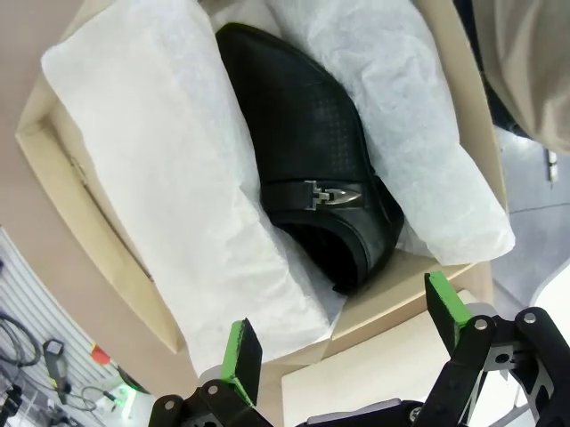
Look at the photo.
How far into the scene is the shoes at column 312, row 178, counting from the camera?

around 25.0 cm

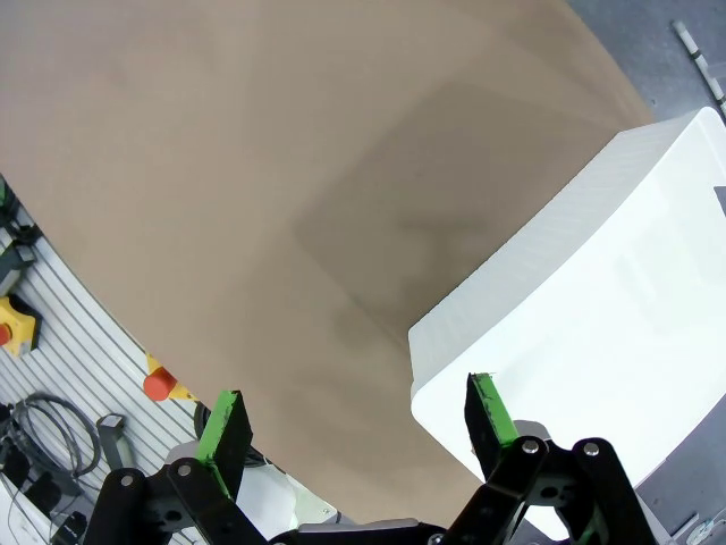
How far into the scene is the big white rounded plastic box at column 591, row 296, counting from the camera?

around 25.6 cm

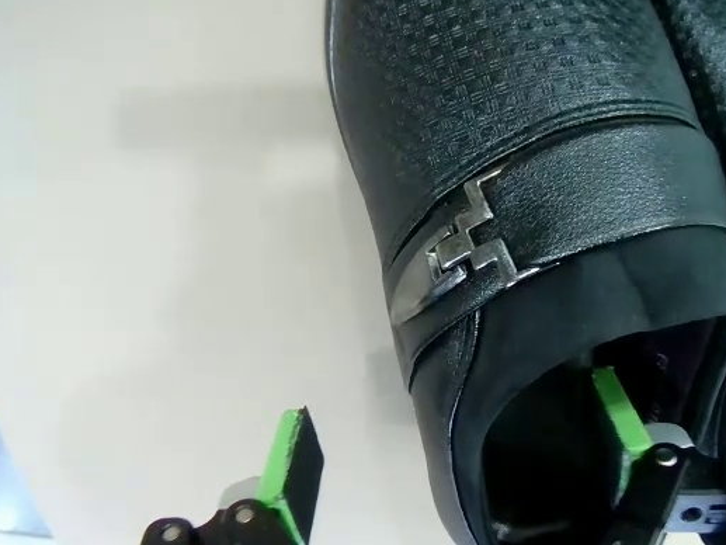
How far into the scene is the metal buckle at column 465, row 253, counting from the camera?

around 10.0 cm

